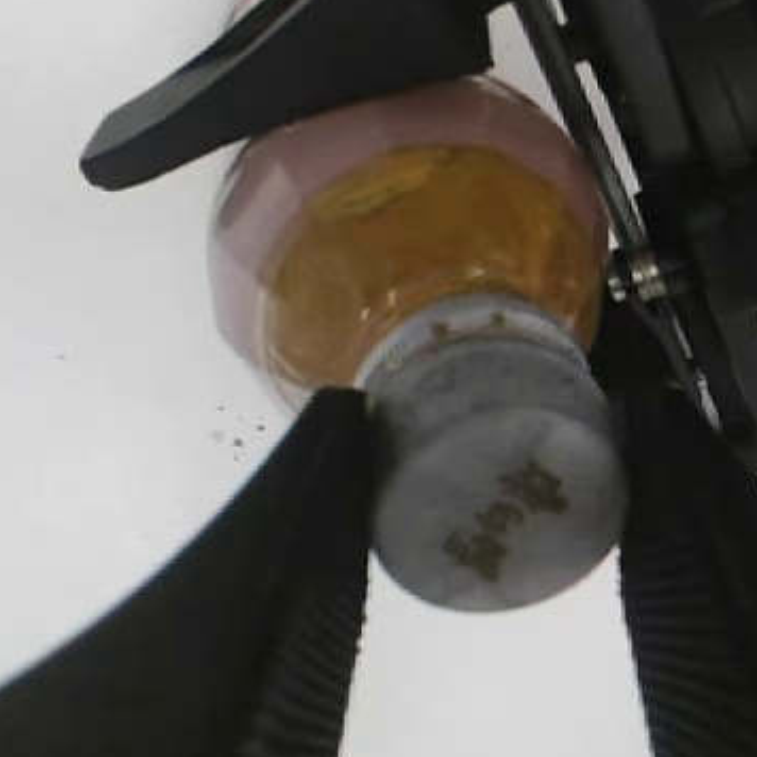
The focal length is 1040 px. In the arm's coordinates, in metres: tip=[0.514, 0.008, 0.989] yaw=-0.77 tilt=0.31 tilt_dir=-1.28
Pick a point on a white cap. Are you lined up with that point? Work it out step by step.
White cap: pixel (502, 496)
Where the gripper would land: (501, 473)
Offset right in the image ≈ -0.003 m
Offset up in the image ≈ 0.006 m, ignoring height (the point only appears below the landing spot because of the viewpoint)
Image right, in the arm's axes = (cos(yaw), sin(yaw)) = (cos(-0.77), sin(-0.77)) = (0.718, -0.696)
Image up, in the arm's axes = (-sin(yaw), cos(yaw)) = (0.696, 0.718)
Move = offset right × image right + offset up × image up = -0.003 × (0.718, -0.696) + 0.006 × (0.696, 0.718) = (0.002, 0.006) m
Target = tip + move = (0.514, 0.008) + (0.002, 0.006) = (0.516, 0.014) m
Length of the move = √(0.002² + 0.006²) = 0.006 m
Lined up (within 0.02 m)? 0.006 < 0.02, so yes
